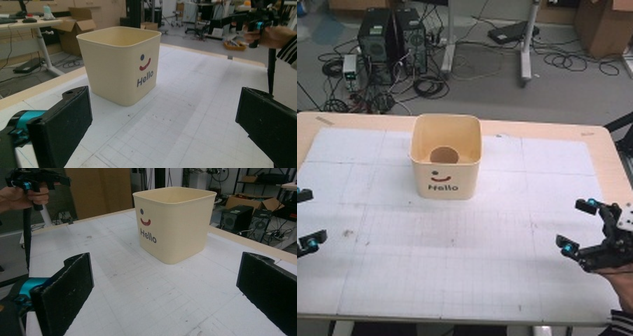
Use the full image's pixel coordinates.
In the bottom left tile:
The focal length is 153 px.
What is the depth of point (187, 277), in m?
0.313
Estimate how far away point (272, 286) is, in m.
0.066
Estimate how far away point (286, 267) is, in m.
0.322
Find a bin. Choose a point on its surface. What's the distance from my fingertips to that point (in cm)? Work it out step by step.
Where the fingertips would meet: pixel (160, 260), depth: about 11.2 cm
Bin: pixel (175, 220), depth: about 30.1 cm
Ahead = object depth - fingertip depth = 30.1 - 11.2 = 18.9 cm
Right of the fingertips: about 4.5 cm
Down from the fingertips: about -6.8 cm
Distance = sqrt(ahead^2 + right^2 + down^2) = sqrt(18.9^2 + 4.5^2 + (-6.8)^2) = 20.6 cm
